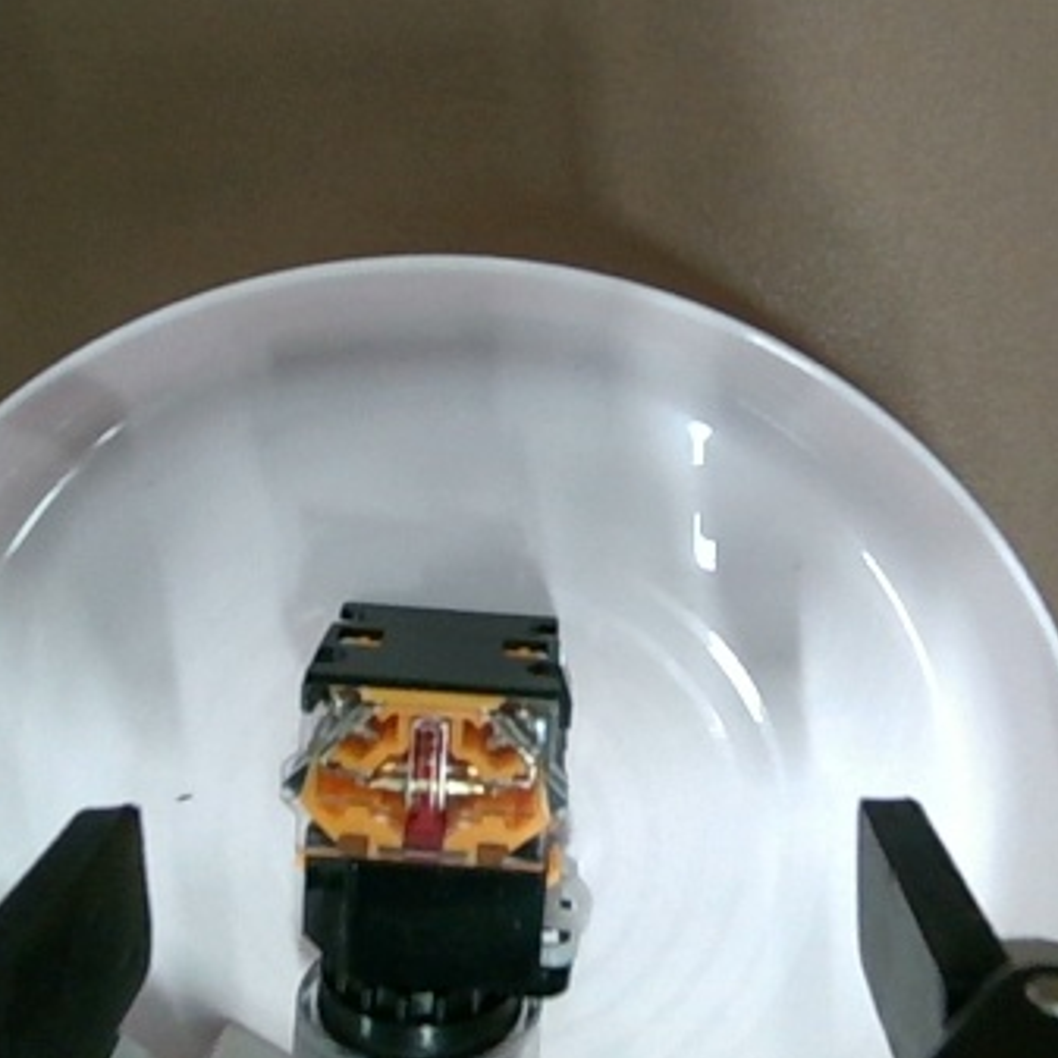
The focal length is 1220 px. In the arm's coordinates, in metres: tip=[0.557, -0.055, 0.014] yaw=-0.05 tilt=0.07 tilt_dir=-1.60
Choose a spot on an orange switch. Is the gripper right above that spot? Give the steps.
Orange switch: at (437, 795)
Going straight down, the gripper lands at: (501, 823)
Offset right in the image ~ -0.008 m
Offset up in the image ~ 0.009 m
Image right, in the arm's axes = (cos(yaw), sin(yaw)) = (cos(-0.05), sin(-0.05)) = (0.999, -0.050)
Image up, in the arm's axes = (-sin(yaw), cos(yaw)) = (0.050, 0.999)
Move = offset right * image right + offset up * image up = -0.008 * (0.999, -0.050) + 0.009 * (0.050, 0.999) = (-0.008, 0.009) m
New position = tip + move = (0.557, -0.055) + (-0.008, 0.009) = (0.549, -0.046) m
Distance to move = sqrt((-0.008)**2 + 0.009**2) = 0.012 m
Lined up (within 0.02 m)? 0.012 < 0.02, so yes
